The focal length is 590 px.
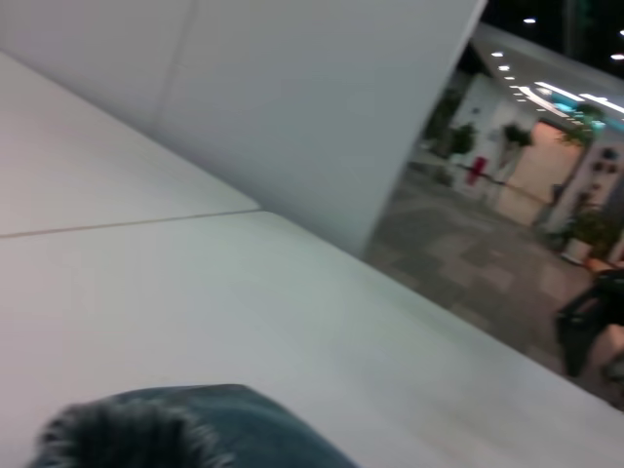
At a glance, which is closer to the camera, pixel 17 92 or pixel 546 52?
pixel 17 92

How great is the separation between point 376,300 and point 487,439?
0.704 ft

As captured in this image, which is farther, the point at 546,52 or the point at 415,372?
the point at 546,52

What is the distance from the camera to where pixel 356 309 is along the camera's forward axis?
0.602m

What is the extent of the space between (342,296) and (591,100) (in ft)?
16.145

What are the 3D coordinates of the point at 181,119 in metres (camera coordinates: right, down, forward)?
(-0.189, -0.180, 0.911)

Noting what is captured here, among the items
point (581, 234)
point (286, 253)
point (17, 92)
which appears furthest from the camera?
point (581, 234)

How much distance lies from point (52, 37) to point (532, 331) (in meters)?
2.481

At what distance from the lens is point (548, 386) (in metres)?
0.626

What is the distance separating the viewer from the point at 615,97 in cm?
484.9

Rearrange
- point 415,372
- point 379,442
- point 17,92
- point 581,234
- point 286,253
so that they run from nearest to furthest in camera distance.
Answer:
point 379,442 → point 415,372 → point 286,253 → point 17,92 → point 581,234

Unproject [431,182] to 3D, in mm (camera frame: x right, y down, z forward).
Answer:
(1101, -473, 5202)

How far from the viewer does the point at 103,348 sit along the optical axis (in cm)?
36.5

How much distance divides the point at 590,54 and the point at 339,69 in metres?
4.902

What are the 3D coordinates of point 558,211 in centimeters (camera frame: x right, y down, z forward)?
(210.3, -21.4, 498.8)

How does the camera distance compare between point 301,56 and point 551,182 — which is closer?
point 301,56

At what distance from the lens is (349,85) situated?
0.810 meters

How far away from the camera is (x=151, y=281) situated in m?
0.472

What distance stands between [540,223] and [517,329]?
254.6 centimetres

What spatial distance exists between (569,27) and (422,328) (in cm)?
511.5

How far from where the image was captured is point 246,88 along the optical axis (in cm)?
86.6

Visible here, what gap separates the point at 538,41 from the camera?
5.033m

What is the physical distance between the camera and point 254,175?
87.8cm
